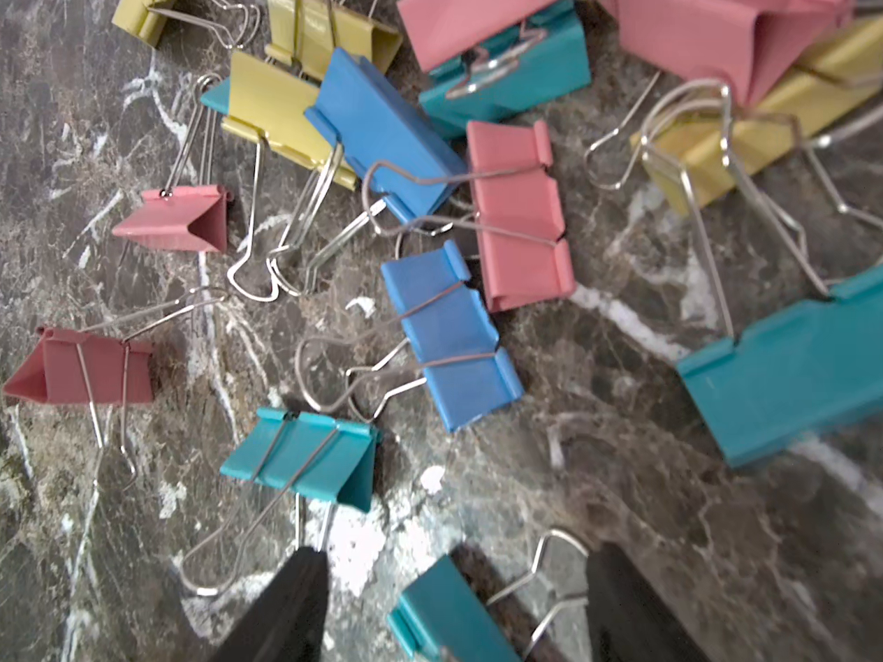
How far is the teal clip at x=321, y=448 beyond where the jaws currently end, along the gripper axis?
5.6 centimeters.
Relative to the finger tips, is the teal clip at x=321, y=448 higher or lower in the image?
Higher.
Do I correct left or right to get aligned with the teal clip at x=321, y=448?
Left.
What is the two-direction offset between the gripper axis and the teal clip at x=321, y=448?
Left by 4.3 centimeters; down by 2.1 centimeters.
